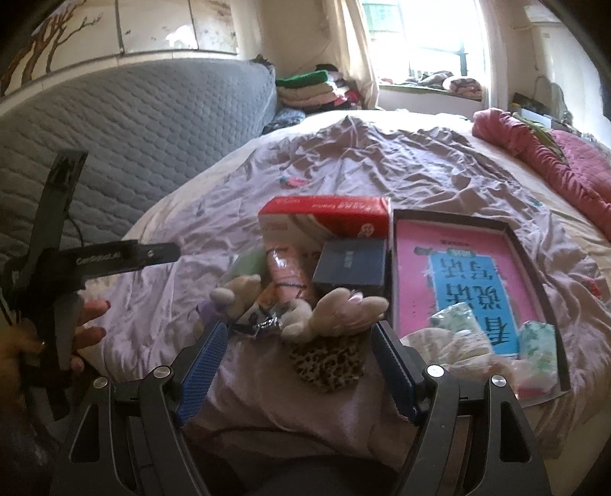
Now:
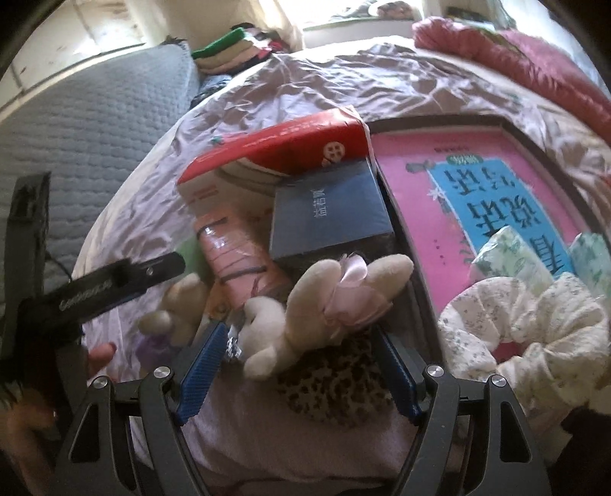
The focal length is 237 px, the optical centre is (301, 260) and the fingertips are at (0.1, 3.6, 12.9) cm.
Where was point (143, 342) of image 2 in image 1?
[209, 304]
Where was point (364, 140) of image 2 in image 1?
[387, 228]
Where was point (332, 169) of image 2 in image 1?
[362, 240]
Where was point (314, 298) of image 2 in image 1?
[330, 305]
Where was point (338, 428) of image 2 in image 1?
[320, 390]
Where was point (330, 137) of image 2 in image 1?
[367, 220]
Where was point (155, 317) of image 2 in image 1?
[224, 292]
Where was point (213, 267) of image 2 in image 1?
[273, 275]
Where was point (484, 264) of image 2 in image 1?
[435, 320]
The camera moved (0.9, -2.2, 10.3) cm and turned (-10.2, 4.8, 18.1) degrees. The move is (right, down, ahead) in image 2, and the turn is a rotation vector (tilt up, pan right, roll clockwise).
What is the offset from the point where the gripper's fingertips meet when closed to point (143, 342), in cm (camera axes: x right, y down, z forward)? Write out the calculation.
Same point in image 1: (209, 304)
Lens distortion: too large to triangulate
Estimated depth ≈ 14.0 cm
Right of the camera ≈ -11.8 cm
Down from the camera ≈ 6.1 cm
From the fingertips = (right, down, depth) − fingertips = (-11.8, 6.1, 14.0) − (0.1, 3.6, 12.9) = (-11.9, 2.5, 1.1) cm
Between the fingers? no
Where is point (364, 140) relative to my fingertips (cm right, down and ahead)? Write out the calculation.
Same point in image 1: (387, 228)
Lens distortion: too large to triangulate
Estimated depth ≈ 15.7 cm
Right of the camera ≈ 4.8 cm
Down from the camera ≈ -9.1 cm
From the fingertips = (right, down, depth) − fingertips = (4.8, -9.1, 15.7) − (0.1, 3.6, 12.9) = (4.7, -12.7, 2.8) cm
Between the fingers? no
